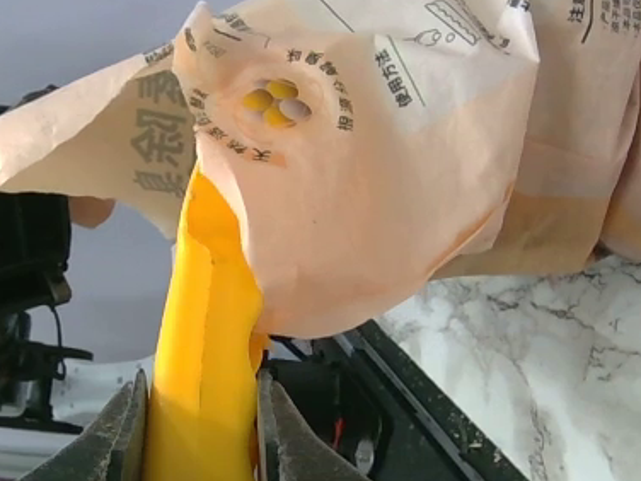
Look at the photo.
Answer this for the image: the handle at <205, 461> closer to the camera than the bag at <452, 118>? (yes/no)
yes
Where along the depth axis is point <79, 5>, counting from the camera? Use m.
0.700 metres
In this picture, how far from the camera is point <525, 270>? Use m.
0.273 metres
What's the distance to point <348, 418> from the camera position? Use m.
0.530 metres
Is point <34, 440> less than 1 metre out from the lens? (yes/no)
yes
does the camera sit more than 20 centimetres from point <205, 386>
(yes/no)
no
